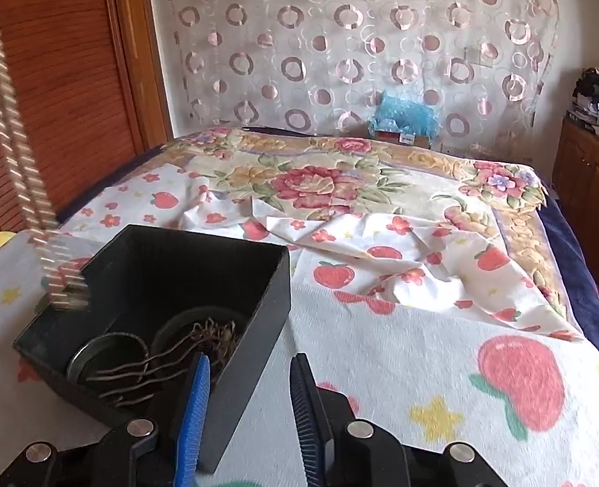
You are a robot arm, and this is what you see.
Prompt: Tell me how far into the scene the spot at <313, 403> sits, measured from the camera.
Response: around 8.4 cm

Prompt: Depth to the spot at <340, 439>, please.
Response: around 7.3 cm

Prompt: Depth reading at the spot at <352, 470>?
Response: around 6.6 cm

Prompt: Answer this for the image: the spot at <536, 275> closer to the camera than the spot at <463, 171>?
Response: yes

